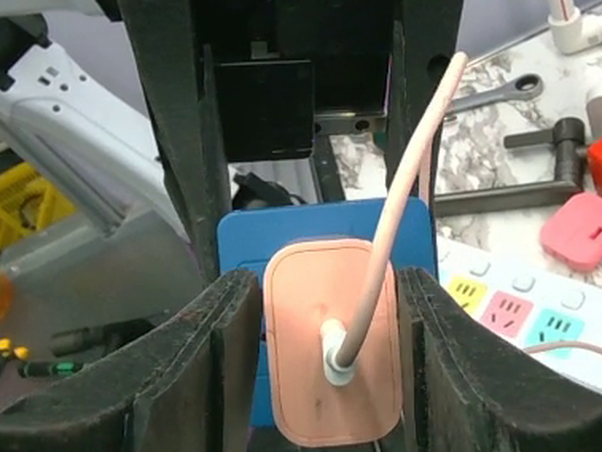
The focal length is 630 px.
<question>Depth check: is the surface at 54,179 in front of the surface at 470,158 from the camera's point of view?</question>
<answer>No</answer>
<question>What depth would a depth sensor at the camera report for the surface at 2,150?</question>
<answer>227.1 centimeters</answer>
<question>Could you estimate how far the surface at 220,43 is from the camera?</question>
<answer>22.4 centimeters</answer>
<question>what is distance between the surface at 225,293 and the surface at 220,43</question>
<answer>12.8 centimeters</answer>
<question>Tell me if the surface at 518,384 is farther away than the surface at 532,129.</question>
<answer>No</answer>
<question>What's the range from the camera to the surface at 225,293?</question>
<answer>12.3 centimeters</answer>
